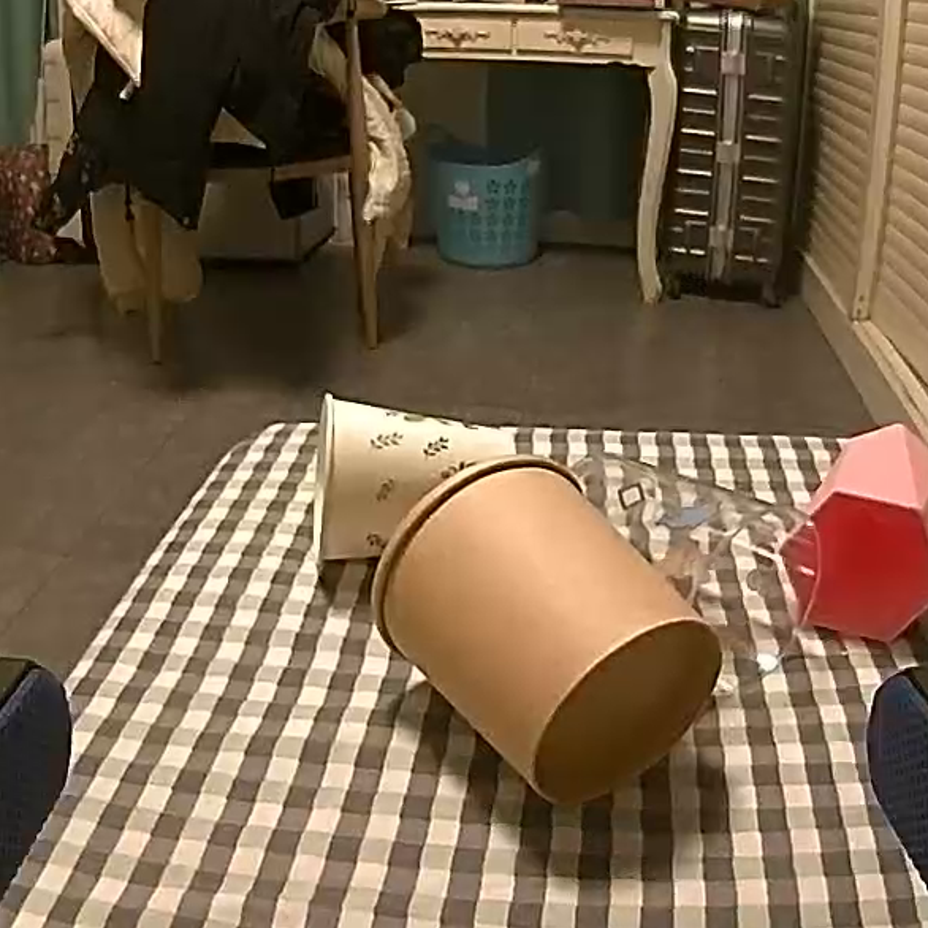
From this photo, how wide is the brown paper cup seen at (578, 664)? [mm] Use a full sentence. Width-wise, the brown paper cup seen at (578, 664) comes in at 70 mm.
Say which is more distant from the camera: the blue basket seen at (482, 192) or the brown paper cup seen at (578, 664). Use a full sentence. When the blue basket seen at (482, 192) and the brown paper cup seen at (578, 664) are compared by camera distance, the farther is the blue basket.
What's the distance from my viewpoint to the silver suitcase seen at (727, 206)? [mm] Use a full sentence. The depth of the silver suitcase seen at (727, 206) is 2184 mm.
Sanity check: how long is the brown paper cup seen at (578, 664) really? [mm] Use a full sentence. Tip to tip, the brown paper cup seen at (578, 664) measures about 111 mm.
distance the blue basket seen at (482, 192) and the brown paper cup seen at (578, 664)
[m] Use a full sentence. Taking depth into account, the blue basket seen at (482, 192) and the brown paper cup seen at (578, 664) are 2.246 m apart.
